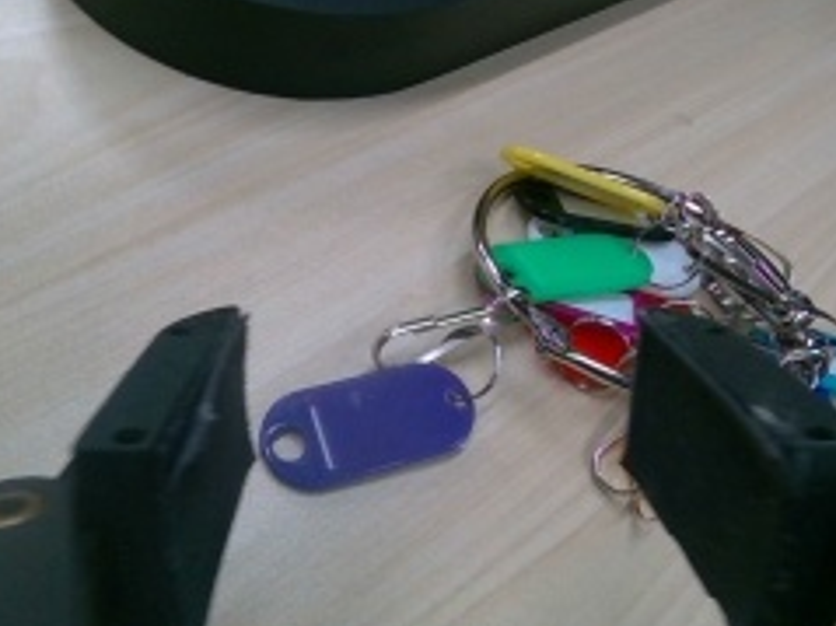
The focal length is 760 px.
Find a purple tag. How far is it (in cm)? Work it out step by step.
Location: (348, 428)
Endpoints: (351, 378), (381, 475)
Span in the image = sqrt((381 - 351)^2 + (475 - 378)^2) = 102 px
Real span ≈ 2.2 cm
Distance from the camera = focal length * real span / span in the image = 760 * 2.2 / 102 = 16.4 cm
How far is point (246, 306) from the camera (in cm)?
17.5
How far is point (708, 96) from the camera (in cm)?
25.9
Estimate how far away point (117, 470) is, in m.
0.070
